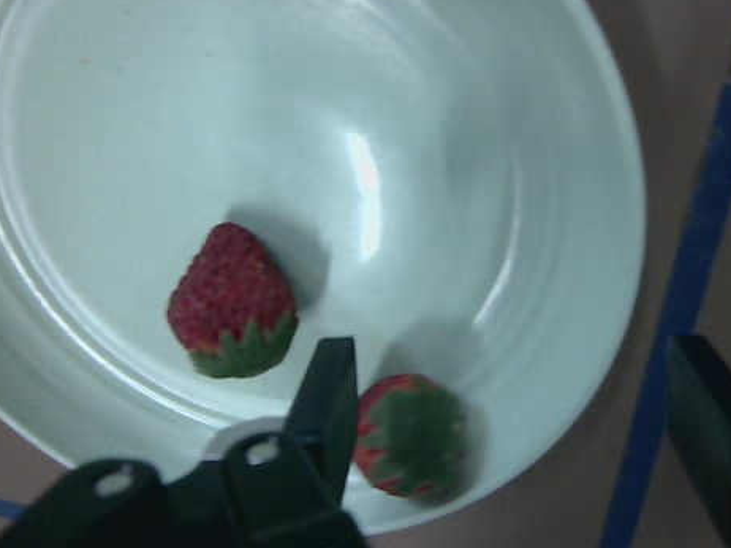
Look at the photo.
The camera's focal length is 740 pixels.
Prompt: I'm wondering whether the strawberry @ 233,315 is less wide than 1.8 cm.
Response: nope

